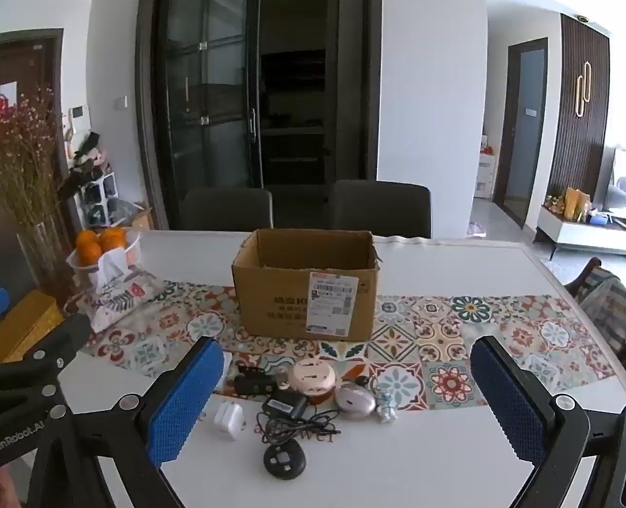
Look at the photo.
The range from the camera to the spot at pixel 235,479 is 30 centimetres.
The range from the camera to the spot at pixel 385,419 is 36 centimetres.
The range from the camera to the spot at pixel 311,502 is 27 centimetres.
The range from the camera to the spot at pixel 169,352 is 51 centimetres.
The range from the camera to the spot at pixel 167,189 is 197 centimetres.
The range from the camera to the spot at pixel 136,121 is 165 centimetres.
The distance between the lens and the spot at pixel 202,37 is 144 centimetres.
